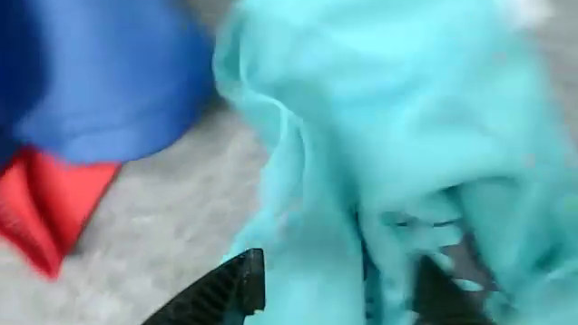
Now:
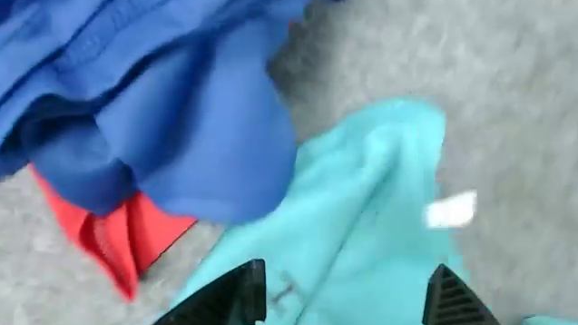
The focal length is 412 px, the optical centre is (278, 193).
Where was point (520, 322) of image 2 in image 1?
hidden
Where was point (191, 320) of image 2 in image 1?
on the gripper
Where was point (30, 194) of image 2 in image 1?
out of view
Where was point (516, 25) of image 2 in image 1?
out of view
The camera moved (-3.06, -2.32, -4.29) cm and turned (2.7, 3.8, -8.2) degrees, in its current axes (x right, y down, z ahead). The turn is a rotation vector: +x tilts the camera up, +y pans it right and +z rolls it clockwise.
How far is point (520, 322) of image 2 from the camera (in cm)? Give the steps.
Match in image 1: hidden, so can't triangulate
Estimated depth: about 22.3 cm
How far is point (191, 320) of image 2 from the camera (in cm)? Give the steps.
Match in image 1: it moves with the camera, so can't triangulate
Estimated depth: about 9.8 cm
